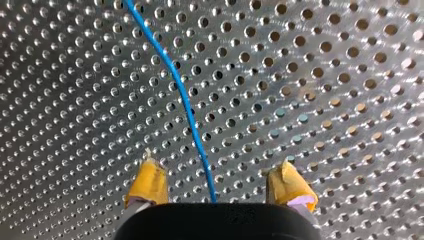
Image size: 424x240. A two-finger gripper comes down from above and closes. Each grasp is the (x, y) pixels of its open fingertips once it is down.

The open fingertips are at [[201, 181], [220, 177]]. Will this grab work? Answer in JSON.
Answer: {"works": true}

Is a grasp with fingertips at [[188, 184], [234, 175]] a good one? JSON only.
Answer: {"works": true}

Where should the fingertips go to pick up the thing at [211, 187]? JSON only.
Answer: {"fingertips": [[196, 180], [223, 174]]}

